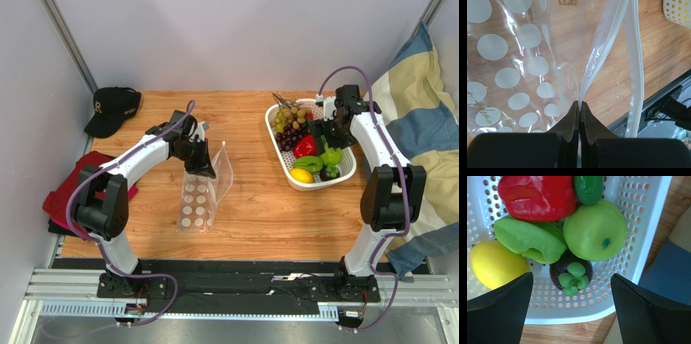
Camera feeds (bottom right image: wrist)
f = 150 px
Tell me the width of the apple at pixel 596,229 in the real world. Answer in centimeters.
~7.4 cm
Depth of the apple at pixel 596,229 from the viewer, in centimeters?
~16.6 cm
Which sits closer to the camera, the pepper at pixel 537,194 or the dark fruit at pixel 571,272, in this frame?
the pepper
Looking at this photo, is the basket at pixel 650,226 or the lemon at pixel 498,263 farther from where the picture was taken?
the lemon
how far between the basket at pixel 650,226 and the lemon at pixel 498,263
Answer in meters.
~0.185 m
